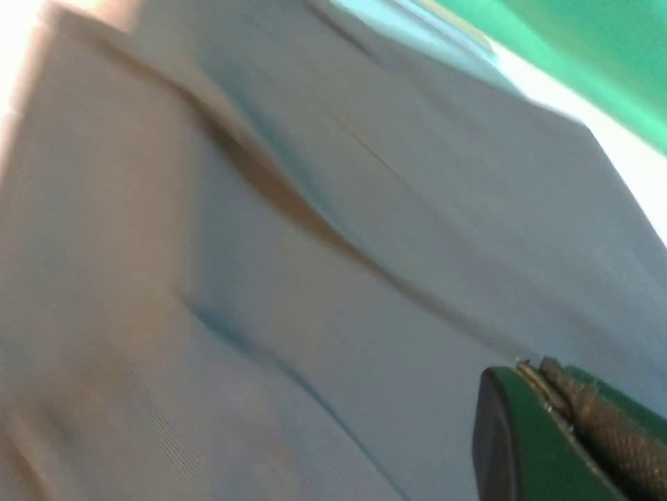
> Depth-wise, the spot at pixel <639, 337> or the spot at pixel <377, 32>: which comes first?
the spot at pixel <377, 32>
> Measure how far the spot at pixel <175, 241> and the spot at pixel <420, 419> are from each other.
14.5 cm
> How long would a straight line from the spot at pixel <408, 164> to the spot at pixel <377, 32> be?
7.1 cm
